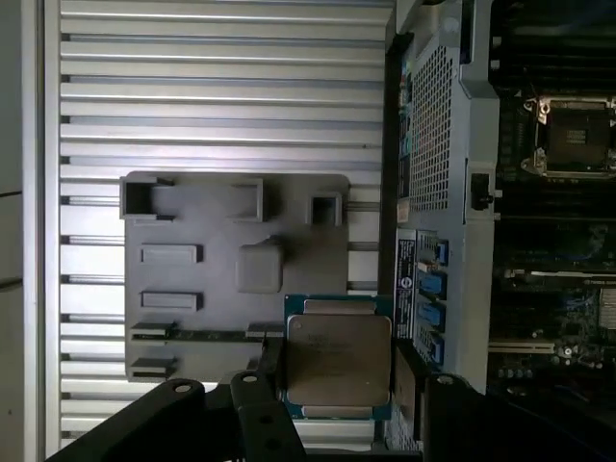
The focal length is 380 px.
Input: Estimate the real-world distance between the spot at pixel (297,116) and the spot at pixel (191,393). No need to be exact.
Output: distance from the spot at pixel (297,116) to the spot at pixel (191,393) is roughly 32cm
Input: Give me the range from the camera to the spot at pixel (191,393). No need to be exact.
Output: The spot at pixel (191,393) appears at a camera distance of 10cm.
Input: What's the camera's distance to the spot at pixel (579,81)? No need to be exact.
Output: In camera coordinates, the spot at pixel (579,81) has a depth of 35cm.
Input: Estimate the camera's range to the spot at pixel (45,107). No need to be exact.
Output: Along the camera's viewing axis, the spot at pixel (45,107) is 37cm out.
